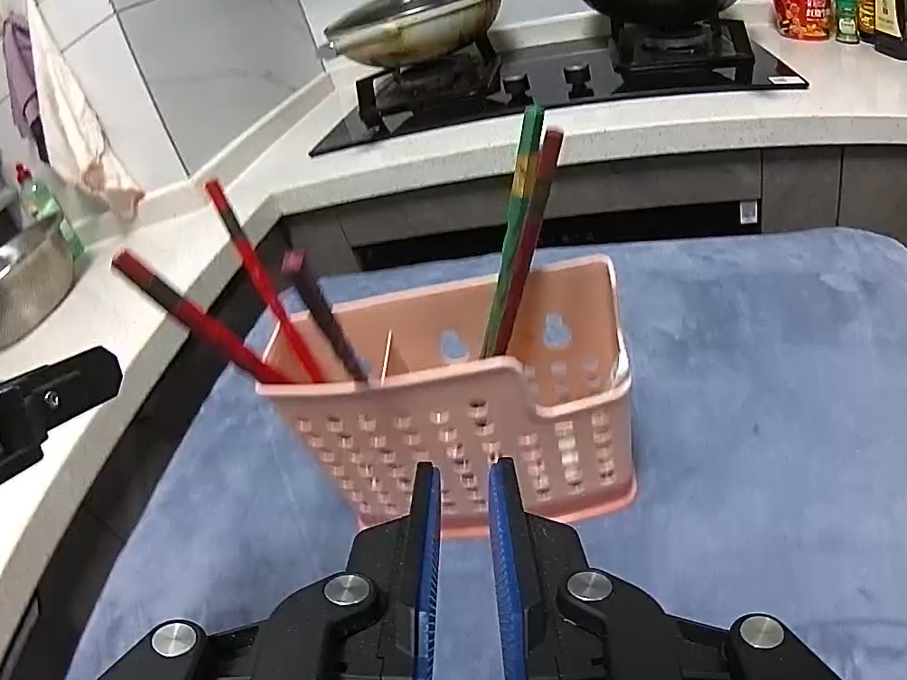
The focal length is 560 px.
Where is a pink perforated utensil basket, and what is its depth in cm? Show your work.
Pixel: (369, 442)
Opposite edges: (302, 441), (630, 379)
Apparent size = √((630 − 302)² + (441 − 379)²) = 334 px
Physical size ≈ 17.7 cm
Distance from the camera = focal length × physical size / apparent size = 560 × 17.7 / 334 = 29.7 cm
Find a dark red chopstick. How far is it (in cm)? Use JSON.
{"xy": [555, 136], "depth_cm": 21.0}
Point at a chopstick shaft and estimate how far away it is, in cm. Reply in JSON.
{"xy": [299, 275], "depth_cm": 18.0}
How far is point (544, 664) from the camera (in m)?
0.067
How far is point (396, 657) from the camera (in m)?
0.069
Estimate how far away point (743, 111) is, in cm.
59.1
